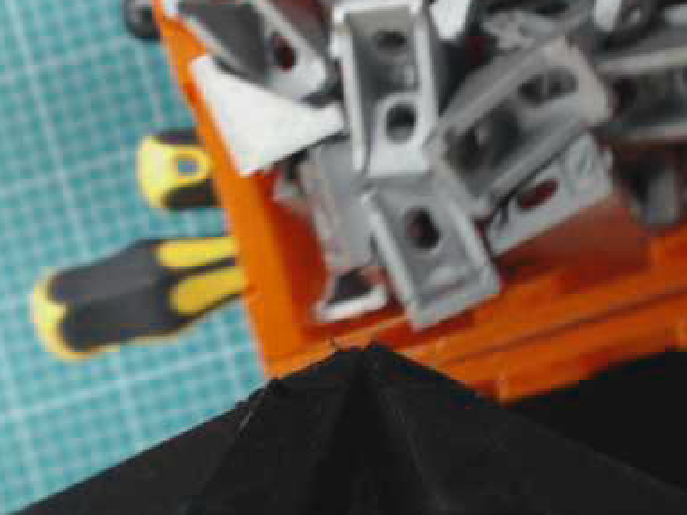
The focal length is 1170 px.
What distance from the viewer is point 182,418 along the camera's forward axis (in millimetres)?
524

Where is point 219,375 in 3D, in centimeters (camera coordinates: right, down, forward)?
(-5.6, 5.3, 52.3)

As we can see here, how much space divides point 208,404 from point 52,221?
0.357ft

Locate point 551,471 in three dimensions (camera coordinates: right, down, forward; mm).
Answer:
(17, 18, 97)

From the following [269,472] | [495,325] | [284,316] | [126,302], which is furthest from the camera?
[126,302]

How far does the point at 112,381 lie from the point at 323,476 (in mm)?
430

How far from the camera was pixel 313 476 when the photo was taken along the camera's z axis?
102mm

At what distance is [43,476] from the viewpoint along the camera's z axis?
1.729 feet

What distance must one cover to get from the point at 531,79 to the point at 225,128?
0.229ft

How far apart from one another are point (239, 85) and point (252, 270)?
4.4 centimetres

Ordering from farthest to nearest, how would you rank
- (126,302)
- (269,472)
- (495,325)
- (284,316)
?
(126,302), (284,316), (495,325), (269,472)

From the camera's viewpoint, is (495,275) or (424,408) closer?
(424,408)

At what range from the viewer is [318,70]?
26.6 centimetres

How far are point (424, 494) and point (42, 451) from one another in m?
0.463

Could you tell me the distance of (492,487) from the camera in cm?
9.1

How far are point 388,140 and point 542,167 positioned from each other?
0.034 metres

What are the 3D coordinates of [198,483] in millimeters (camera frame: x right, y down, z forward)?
(-12, 19, 95)

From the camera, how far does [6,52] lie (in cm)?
53.3

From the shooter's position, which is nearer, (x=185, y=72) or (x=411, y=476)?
(x=411, y=476)

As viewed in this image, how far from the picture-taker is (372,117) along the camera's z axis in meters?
0.264

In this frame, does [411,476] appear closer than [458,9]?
Yes

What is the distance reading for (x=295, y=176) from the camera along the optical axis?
0.925 ft

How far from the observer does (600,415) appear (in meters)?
0.275
